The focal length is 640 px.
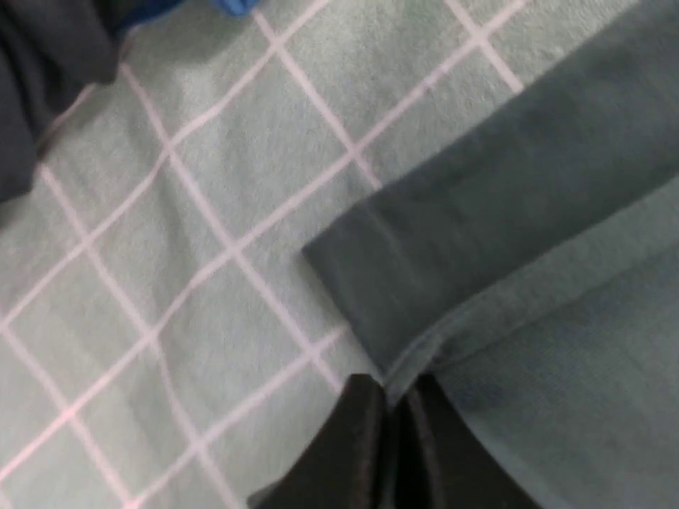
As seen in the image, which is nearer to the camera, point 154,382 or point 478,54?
point 478,54

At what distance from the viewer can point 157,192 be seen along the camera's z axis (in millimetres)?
210

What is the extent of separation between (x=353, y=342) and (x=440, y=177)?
0.055 m

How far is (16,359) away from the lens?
236 mm

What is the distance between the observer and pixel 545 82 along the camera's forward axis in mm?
159

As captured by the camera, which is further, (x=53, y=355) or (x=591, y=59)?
(x=53, y=355)

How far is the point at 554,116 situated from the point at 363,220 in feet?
0.194

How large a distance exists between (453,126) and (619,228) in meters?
0.053

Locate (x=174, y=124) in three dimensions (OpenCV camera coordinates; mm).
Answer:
(-52, -41, 207)

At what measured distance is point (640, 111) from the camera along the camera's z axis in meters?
0.148

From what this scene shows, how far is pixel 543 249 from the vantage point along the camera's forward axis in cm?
15.9

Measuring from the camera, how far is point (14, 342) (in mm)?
236

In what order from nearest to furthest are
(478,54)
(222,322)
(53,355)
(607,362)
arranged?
(607,362), (478,54), (222,322), (53,355)

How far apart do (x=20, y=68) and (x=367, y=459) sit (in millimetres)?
160

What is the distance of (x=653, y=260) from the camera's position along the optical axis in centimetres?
14.7

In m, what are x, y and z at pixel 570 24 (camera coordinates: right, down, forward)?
(0.060, -0.060, 0.165)

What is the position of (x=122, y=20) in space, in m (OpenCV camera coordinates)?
(-0.065, -0.071, 0.199)

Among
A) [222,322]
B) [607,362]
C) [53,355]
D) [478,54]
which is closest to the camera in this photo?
[607,362]

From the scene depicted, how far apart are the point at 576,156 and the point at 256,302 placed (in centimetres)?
10.2

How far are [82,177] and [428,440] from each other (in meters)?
0.173

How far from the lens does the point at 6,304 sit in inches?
9.29

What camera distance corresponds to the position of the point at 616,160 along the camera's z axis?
0.494ft

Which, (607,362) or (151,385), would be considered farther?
(151,385)
